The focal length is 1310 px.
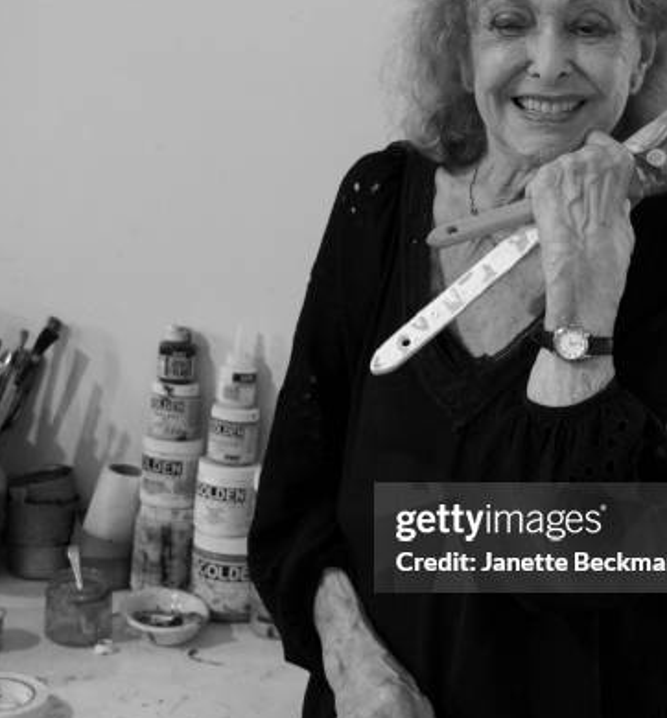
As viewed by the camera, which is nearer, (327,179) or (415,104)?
(415,104)

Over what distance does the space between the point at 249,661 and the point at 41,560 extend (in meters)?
0.30

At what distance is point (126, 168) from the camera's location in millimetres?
1446

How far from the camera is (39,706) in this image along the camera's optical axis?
1.12m

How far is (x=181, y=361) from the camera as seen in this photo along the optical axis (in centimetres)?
140

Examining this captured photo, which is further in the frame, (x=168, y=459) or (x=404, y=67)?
(x=168, y=459)

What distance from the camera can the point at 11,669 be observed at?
123 cm

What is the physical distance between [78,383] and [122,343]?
8 cm

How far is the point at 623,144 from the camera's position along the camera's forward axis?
3.03 ft

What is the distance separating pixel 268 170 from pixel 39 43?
1.06 ft

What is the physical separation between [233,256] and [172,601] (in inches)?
14.6

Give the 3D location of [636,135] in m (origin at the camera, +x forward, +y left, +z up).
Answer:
(0.94, -0.22, 0.16)

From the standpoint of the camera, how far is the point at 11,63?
149 centimetres

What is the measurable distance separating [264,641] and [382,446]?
431 millimetres

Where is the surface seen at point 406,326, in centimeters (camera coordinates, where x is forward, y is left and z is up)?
(95, -5, 2)

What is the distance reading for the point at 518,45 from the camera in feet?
3.14

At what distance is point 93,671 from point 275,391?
0.35 meters

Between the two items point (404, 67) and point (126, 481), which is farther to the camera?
point (126, 481)

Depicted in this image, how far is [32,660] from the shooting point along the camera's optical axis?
4.11ft

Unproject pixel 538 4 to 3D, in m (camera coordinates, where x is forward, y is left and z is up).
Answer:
(0.95, -0.15, 0.26)

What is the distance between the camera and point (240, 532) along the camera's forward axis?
1360 mm
